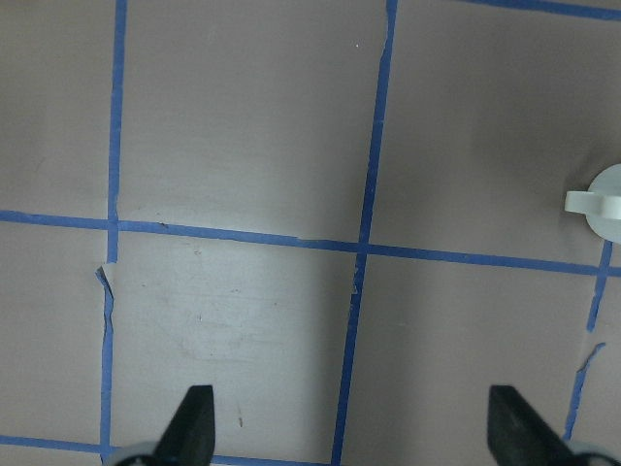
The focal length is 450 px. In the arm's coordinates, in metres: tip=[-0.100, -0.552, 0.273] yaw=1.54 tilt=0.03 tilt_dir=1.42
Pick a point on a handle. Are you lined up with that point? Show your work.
Handle: pixel (587, 203)
Where the gripper would land: (321, 261)
Gap right in the image ~ 0.224 m
Gap up in the image ~ 0.054 m
Image right, in the arm's axes = (cos(yaw), sin(yaw)) = (cos(1.54), sin(1.54)) = (0.031, 1.000)
Image up, in the arm's axes = (-sin(yaw), cos(yaw)) = (-1.000, 0.031)
Move = gap right * image right + gap up * image up = 0.224 * (0.031, 1.000) + 0.054 * (-1.000, 0.031) = (-0.047, 0.226) m
Target = tip + move = (-0.100, -0.552) + (-0.047, 0.226) = (-0.147, -0.326) m
Distance to move = sqrt((-0.047)**2 + 0.226**2) = 0.231 m
Lined up (within 0.02 m)? 0.231 >= 0.02, so no
